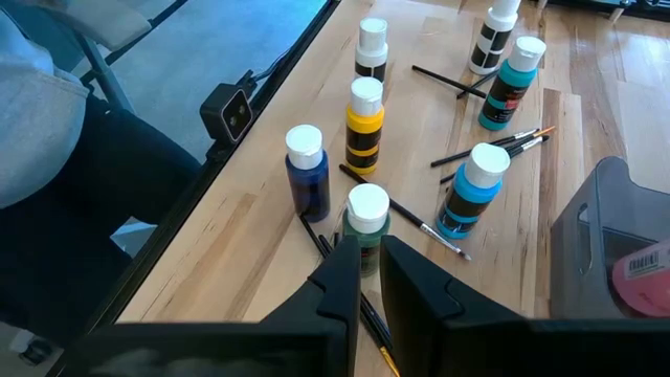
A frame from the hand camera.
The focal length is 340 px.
Q: Point (x=373, y=275) — depth in cm? Answer in JSON.
A: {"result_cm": 29.2}
Q: How much deeper does point (x=245, y=37) sit in the image than point (x=340, y=48) in cm? Answer in JSON.
A: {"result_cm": 145.5}
Q: How far away does point (x=74, y=240) sit from the point where this was shot in cm? Answer in JSON.
A: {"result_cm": 61.6}
Q: Where along the depth axis is point (x=472, y=178), counting from the camera in cm? Answer in JSON.
A: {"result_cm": 24.7}
Q: What depth would a depth sensor at the camera report for point (x=420, y=86) in cm? Answer in JSON.
A: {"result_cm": 43.1}
Q: Guess how far point (x=555, y=203) is from the lens. Use cm. Answer in JSON.
A: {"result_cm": 33.2}
Q: how far is point (x=420, y=86) from point (x=373, y=275) in real life
Use cm. Answer in JSON.
A: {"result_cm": 25.9}
